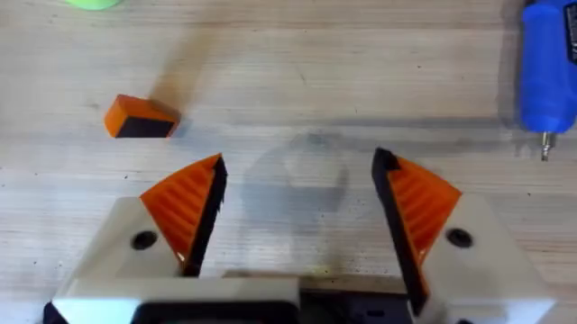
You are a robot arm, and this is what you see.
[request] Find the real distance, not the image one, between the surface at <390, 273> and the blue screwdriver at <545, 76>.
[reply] 21.2 cm.
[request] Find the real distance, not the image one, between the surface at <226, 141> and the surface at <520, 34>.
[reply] 29.1 cm.
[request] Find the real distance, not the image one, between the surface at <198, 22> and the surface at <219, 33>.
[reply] 2.4 cm.
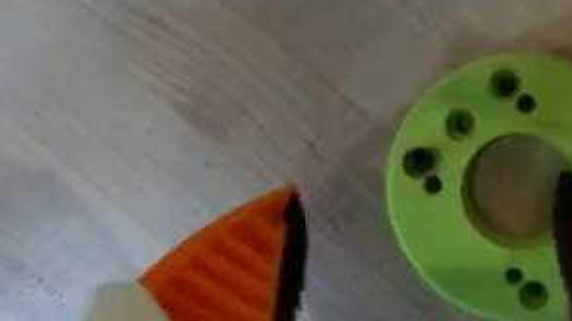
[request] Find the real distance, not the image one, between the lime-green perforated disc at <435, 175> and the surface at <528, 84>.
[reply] 4.3 cm.
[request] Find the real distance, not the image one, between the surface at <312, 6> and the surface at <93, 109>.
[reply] 9.7 cm.
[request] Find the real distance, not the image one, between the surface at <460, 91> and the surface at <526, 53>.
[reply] 3.2 cm.
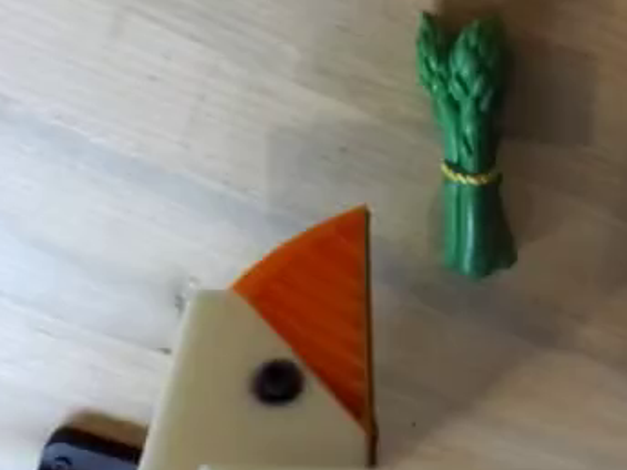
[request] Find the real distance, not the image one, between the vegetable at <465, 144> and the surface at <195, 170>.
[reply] 10.6 cm.
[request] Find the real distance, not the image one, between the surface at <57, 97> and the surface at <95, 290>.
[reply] 8.0 cm.
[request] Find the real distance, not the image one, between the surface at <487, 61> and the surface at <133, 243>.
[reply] 15.7 cm.
